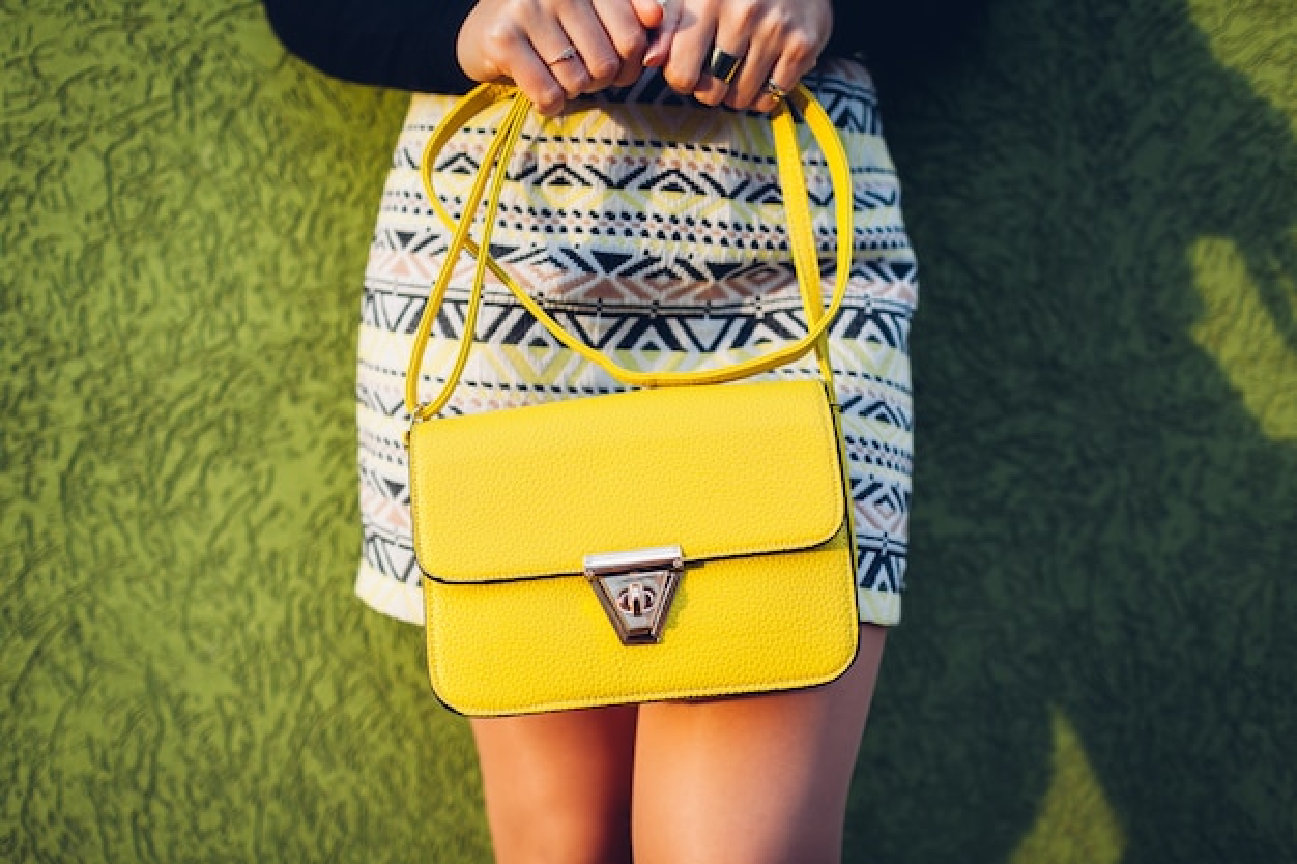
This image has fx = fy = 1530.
<question>Guess how far the yellow bag strap @ [564, 336] is from the lens. I need it in millimetres. No need to be exact. Digits only.</question>
<answer>778</answer>
<question>What is the distance between the bag flap @ [626, 479] and the yellow handbag @ [637, 496], measured point to point in millimetres? No need to be exact. Digits only.</question>
<answer>10</answer>
<question>If I'm looking through this camera, how far away is the yellow handbag @ [637, 496] in millimetres? No need to be exact. Digits only.</question>
<answer>750</answer>
<question>What distance separates the triangular metal clasp @ [637, 589] from the spot at pixel [763, 289] in millimetres? No need to be exact. Digits only.</question>
<answer>210</answer>
<question>Looking at this photo, what's the depth of the spot at pixel [763, 289] in millimetres? No need to be exact. Digits only.</question>
<answer>861</answer>
